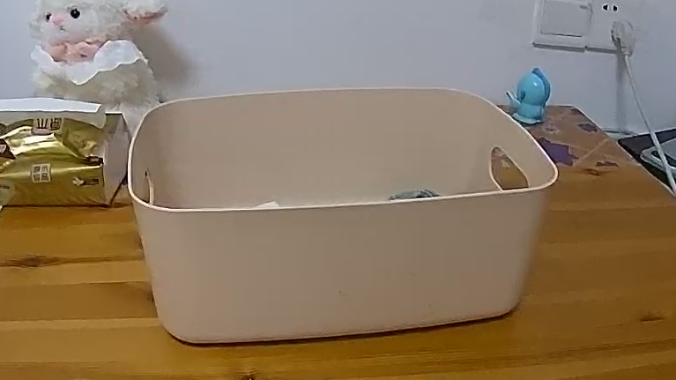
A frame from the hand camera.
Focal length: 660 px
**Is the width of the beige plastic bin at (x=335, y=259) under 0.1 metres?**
Nope

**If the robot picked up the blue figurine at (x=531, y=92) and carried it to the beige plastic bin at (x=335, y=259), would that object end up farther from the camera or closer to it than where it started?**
Closer

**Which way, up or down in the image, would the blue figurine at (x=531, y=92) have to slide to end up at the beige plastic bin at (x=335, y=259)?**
Down

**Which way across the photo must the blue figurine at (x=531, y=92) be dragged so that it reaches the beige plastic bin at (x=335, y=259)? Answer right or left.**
Left

